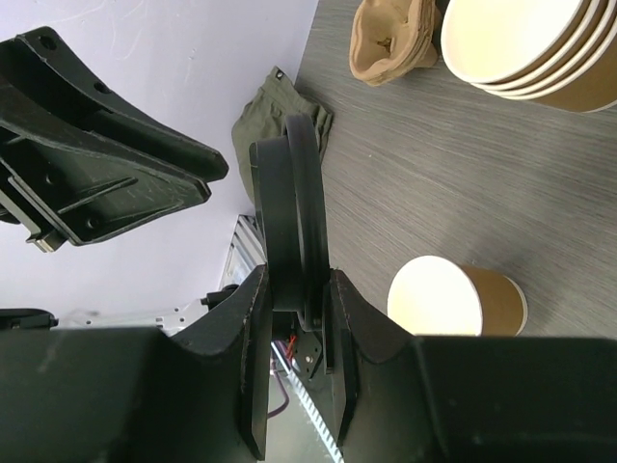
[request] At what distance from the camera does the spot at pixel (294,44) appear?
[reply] 71.4 centimetres, roughly.
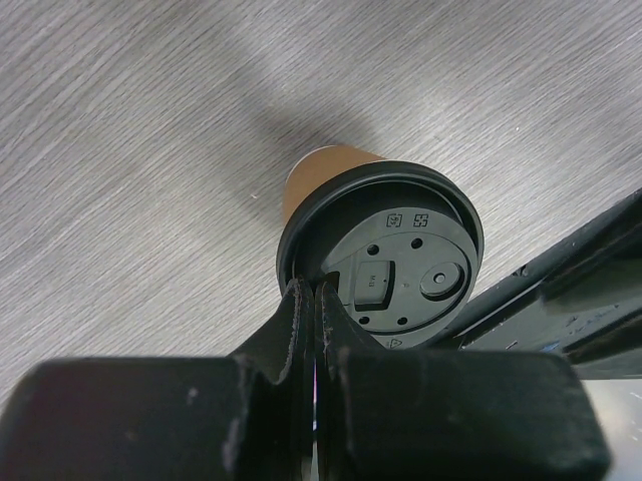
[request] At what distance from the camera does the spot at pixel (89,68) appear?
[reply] 19.3 centimetres, roughly.
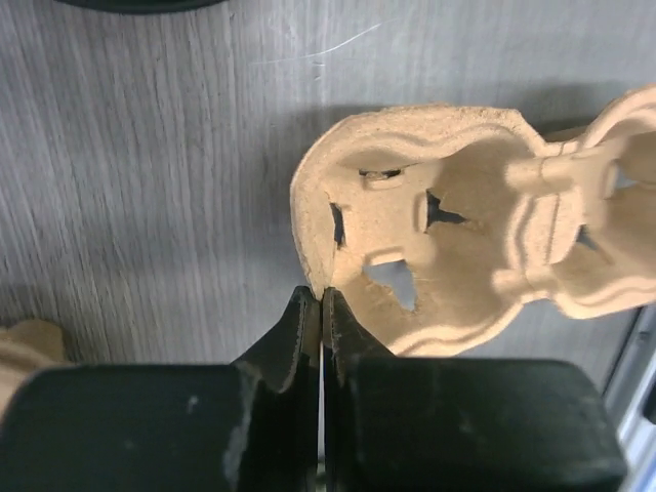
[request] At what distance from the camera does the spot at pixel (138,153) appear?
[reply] 15.3 centimetres, roughly.
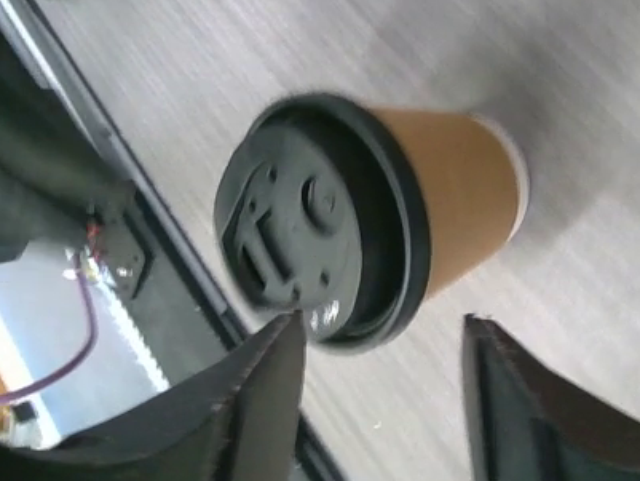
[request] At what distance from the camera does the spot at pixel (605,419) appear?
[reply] 8.0 centimetres, roughly.
